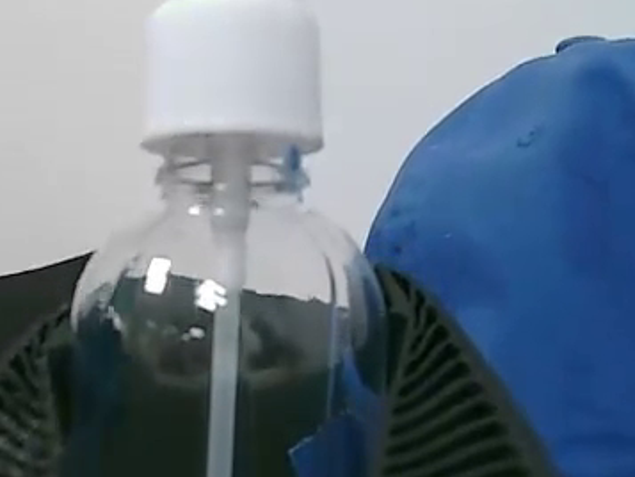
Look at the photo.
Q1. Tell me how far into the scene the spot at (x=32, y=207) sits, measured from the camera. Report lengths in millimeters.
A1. Estimated at 595 millimeters.

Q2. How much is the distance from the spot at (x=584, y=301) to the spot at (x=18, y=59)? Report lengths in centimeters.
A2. About 50.5 centimeters, straight-line.

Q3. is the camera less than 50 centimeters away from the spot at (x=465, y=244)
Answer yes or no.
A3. Yes

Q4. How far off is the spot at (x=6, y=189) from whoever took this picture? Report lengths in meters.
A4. The camera is 0.613 meters from the spot at (x=6, y=189).

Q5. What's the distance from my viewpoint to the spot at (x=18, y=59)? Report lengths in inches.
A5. The depth is 22.8 inches.

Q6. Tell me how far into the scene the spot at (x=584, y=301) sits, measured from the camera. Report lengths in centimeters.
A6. Close to 18.4 centimeters.

